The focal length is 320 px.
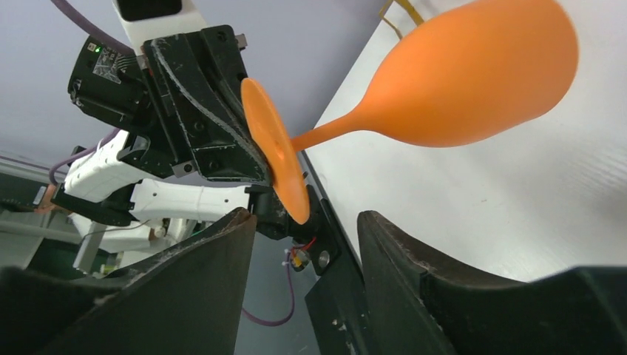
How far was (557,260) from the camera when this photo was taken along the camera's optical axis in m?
0.29

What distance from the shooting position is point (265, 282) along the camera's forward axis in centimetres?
74.7

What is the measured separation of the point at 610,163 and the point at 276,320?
589 mm

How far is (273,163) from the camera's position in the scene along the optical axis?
171 mm

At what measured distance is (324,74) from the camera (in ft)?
2.53

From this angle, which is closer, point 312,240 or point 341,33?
point 312,240

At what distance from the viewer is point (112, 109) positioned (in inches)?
10.84

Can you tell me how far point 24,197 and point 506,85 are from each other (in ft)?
3.45

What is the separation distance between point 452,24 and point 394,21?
1.721ft

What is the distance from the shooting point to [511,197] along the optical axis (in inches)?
13.33

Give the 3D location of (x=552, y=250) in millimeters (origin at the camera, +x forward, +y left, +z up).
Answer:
(293, -225, -69)

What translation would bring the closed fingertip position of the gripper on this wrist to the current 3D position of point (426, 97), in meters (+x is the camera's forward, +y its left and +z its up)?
(0.013, -0.061, 0.058)

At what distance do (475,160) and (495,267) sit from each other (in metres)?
0.13

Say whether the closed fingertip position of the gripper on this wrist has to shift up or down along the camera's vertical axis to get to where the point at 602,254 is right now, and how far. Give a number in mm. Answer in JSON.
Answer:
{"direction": "down", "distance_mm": 47}

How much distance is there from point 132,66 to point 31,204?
81.4 centimetres

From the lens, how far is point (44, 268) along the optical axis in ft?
8.14

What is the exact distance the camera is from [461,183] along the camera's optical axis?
0.40 m

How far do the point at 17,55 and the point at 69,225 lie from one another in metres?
2.59

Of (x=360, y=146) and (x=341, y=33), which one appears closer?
(x=360, y=146)

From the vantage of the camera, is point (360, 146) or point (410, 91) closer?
point (410, 91)

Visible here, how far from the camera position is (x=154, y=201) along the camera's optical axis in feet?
1.70

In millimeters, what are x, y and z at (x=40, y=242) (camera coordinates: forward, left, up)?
(2501, 2149, -530)

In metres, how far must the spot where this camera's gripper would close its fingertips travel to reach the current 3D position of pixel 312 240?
0.47

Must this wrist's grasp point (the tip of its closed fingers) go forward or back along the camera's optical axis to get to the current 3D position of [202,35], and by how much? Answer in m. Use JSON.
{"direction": "forward", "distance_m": 0.068}

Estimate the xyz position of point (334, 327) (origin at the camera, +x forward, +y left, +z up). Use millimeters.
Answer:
(501, -37, -238)

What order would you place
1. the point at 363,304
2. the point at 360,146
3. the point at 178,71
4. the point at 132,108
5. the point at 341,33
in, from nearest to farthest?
the point at 178,71
the point at 132,108
the point at 363,304
the point at 360,146
the point at 341,33

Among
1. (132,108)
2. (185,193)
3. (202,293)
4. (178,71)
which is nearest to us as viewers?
(202,293)
